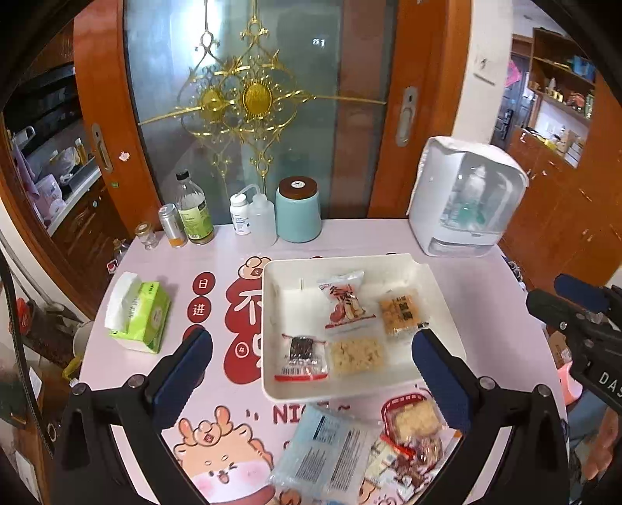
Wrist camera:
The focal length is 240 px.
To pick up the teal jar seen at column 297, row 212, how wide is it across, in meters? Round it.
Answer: It measures about 0.10 meters.
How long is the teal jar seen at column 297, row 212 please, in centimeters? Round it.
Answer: It comes to about 16 centimeters.
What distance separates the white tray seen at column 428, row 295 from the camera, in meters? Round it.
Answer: About 0.42 meters.
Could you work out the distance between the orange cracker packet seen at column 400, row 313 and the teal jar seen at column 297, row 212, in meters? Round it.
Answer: Roughly 0.30 meters.
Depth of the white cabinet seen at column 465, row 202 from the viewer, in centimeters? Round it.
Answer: It's 46 centimeters away.
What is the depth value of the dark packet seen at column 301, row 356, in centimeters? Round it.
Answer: Maybe 38 centimeters.
